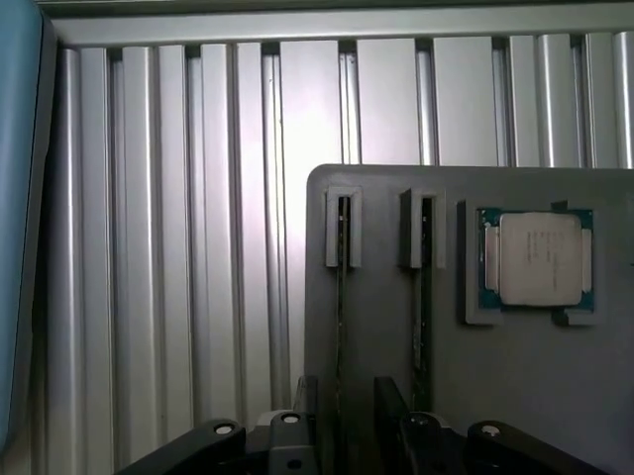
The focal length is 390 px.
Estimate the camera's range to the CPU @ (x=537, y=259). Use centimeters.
17.5
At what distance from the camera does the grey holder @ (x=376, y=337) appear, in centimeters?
18.7
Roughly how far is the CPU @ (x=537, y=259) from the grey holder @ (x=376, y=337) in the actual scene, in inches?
3.2
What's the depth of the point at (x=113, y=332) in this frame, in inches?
7.7
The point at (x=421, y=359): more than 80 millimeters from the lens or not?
yes
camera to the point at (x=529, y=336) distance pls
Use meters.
0.187
